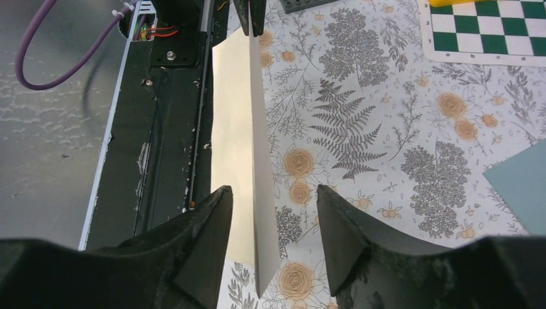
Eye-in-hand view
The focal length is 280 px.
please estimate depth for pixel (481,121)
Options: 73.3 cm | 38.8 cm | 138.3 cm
38.8 cm
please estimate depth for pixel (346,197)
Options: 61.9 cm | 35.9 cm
35.9 cm
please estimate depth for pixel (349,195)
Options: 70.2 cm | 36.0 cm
36.0 cm
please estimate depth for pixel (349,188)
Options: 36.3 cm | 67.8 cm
36.3 cm
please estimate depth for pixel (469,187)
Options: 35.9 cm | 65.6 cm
35.9 cm
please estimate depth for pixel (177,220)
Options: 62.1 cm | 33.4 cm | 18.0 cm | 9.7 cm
9.7 cm
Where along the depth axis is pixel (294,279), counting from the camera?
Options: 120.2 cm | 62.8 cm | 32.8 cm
32.8 cm
